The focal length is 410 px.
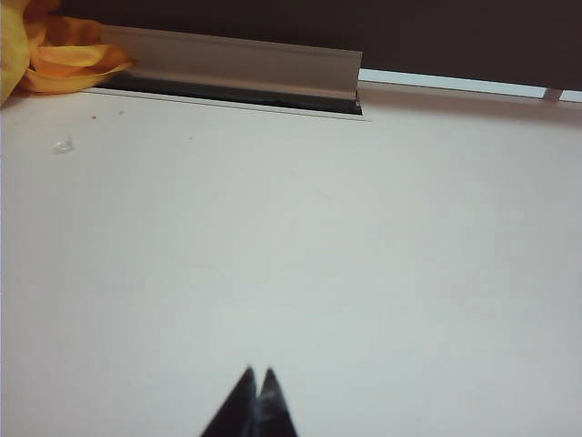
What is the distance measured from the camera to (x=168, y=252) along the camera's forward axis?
0.301m

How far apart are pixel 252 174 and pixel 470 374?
9.95 inches

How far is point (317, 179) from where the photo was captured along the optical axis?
0.402 m

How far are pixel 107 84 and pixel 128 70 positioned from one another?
5.3 centimetres

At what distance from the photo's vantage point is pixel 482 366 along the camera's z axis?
246 millimetres

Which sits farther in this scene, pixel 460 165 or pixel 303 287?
pixel 460 165

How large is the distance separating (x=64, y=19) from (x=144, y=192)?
38.8cm

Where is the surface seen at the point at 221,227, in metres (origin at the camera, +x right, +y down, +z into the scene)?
(-0.062, 0.006, 0.329)

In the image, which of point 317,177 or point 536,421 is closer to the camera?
point 536,421

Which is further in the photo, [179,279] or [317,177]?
[317,177]

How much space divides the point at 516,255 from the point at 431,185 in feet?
0.360

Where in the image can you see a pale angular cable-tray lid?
(235, 64)

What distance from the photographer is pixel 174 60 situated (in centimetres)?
59.5

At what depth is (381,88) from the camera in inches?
25.05

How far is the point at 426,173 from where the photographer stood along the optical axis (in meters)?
0.432

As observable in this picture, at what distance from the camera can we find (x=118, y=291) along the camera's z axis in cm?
26.7

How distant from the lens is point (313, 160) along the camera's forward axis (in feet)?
1.419

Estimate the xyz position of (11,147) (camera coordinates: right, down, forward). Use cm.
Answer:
(-27.7, -6.9, 40.0)
